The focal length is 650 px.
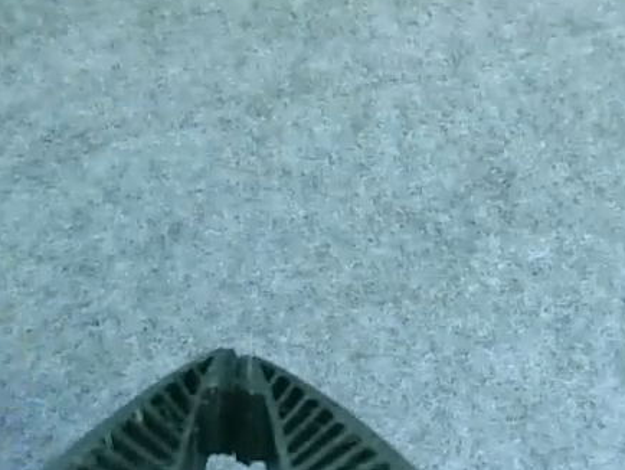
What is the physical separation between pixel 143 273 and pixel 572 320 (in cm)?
14.2

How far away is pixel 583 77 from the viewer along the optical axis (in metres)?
0.269

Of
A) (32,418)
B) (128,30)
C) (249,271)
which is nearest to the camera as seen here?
(32,418)

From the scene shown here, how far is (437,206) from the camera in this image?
231 millimetres

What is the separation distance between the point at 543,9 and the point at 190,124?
0.531ft

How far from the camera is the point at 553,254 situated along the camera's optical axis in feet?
0.754

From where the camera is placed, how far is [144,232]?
0.679 feet

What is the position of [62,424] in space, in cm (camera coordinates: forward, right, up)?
(17.9, -7.0, -5.3)

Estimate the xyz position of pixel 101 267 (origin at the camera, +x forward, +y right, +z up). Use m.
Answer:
(0.199, -0.065, -0.010)

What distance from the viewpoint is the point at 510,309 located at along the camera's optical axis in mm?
218

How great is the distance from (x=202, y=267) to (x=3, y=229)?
0.204 ft

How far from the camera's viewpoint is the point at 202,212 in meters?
0.214

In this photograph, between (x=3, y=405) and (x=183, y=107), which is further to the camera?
(x=183, y=107)

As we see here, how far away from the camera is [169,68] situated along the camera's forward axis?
0.780ft

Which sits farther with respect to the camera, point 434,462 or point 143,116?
point 143,116

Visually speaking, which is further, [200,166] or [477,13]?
[477,13]

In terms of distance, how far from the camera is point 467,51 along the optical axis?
265 millimetres

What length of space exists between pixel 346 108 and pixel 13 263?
0.127 meters

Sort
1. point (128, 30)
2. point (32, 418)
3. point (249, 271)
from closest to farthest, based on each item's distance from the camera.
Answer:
point (32, 418) → point (249, 271) → point (128, 30)

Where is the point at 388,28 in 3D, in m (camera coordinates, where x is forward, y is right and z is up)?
(0.264, 0.030, 0.083)

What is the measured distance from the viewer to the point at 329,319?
0.206 m

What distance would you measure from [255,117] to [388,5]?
81 mm

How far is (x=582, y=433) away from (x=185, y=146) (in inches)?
6.24
